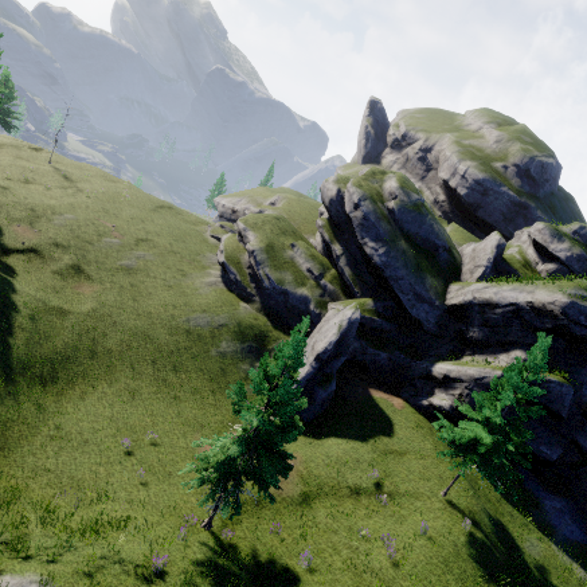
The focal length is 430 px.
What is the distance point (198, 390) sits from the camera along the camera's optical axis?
30574 mm

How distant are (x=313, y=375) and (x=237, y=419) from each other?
19.3ft

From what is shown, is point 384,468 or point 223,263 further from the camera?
point 223,263

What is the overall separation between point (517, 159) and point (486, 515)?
155ft

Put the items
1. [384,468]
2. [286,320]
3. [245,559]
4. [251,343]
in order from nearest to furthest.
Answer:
1. [245,559]
2. [384,468]
3. [251,343]
4. [286,320]

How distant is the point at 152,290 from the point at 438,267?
79.1 ft

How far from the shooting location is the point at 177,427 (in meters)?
26.9

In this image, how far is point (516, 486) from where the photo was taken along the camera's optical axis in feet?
94.5

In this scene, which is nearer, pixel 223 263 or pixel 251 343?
pixel 251 343

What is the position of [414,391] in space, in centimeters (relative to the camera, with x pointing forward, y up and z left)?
(3388, -771, -963)

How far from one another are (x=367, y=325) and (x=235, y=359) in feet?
36.3

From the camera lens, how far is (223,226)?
52.6 meters

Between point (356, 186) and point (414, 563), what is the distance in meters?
28.3

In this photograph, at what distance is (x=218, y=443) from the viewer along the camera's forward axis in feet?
53.4

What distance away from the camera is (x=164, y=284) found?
37953 millimetres

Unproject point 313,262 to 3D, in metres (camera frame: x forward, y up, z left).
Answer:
(39.88, 2.92, -1.96)

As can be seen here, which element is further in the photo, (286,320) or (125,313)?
(286,320)

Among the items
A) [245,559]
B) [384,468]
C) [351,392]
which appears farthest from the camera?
[351,392]

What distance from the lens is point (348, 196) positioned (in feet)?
123

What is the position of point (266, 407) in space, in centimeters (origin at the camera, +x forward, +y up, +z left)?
(1747, -456, 104)

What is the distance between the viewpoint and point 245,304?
3848 cm

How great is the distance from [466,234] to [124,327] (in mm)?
38620

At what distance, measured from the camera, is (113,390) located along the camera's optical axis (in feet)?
91.9
